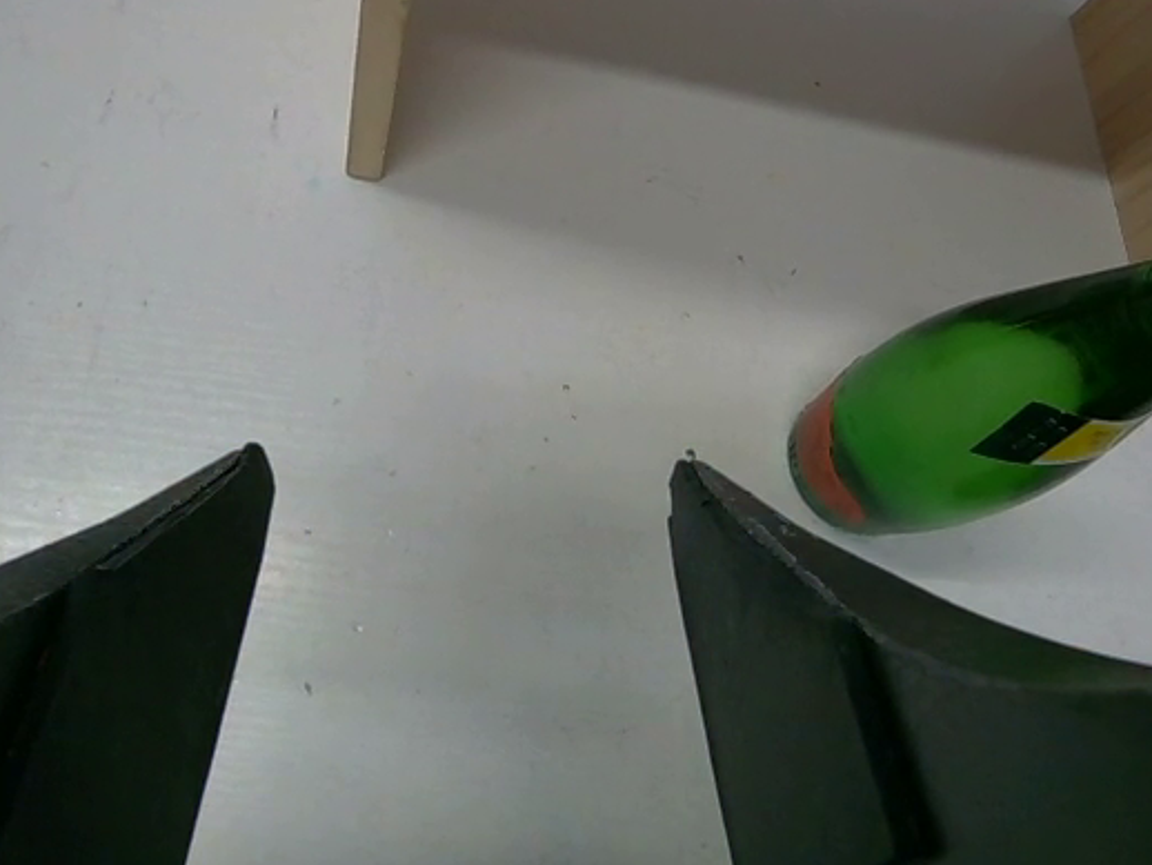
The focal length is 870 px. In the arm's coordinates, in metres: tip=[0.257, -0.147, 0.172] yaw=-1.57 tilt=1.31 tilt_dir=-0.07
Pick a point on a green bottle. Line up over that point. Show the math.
Green bottle: pixel (997, 399)
Spot straight below the gripper: (366, 612)
Gap right in the image ≈ 0.163 m
Gap up in the image ≈ 0.050 m
Image right, in the arm's axes = (cos(yaw), sin(yaw)) = (cos(-1.57), sin(-1.57)) = (0.001, -1.000)
Image up, in the arm's axes = (-sin(yaw), cos(yaw)) = (1.000, 0.001)
Move = gap right × image right + gap up × image up = 0.163 × (0.001, -1.000) + 0.050 × (1.000, 0.001) = (0.050, -0.163) m
Target = tip + move = (0.257, -0.147) + (0.050, -0.163) = (0.307, -0.310) m
Length of the move = √(0.050² + (-0.163)²) = 0.170 m
Lined up already (within 0.02 m)? 0.170 ≥ 0.02, so no
